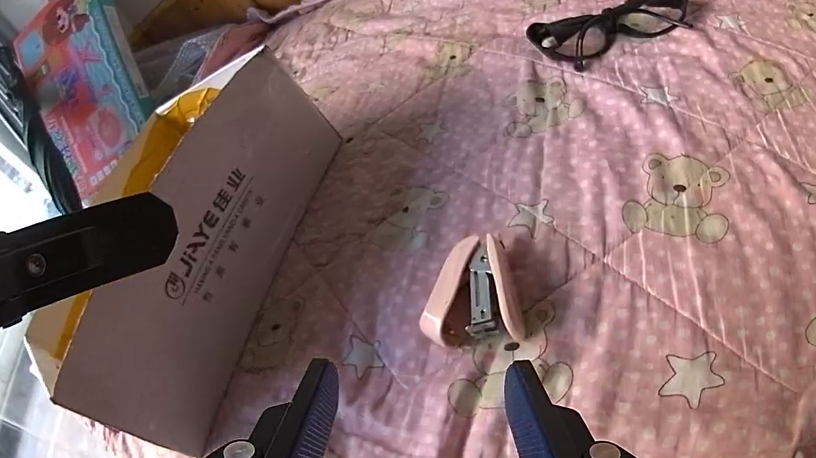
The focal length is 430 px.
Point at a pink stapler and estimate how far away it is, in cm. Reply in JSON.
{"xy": [474, 301], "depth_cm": 20.9}
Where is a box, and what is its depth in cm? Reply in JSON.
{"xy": [143, 355], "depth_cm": 22.8}
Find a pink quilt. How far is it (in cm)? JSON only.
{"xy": [733, 220], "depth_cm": 17.7}
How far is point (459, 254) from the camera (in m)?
0.23
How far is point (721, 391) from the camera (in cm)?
14.2
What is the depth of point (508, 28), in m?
0.37
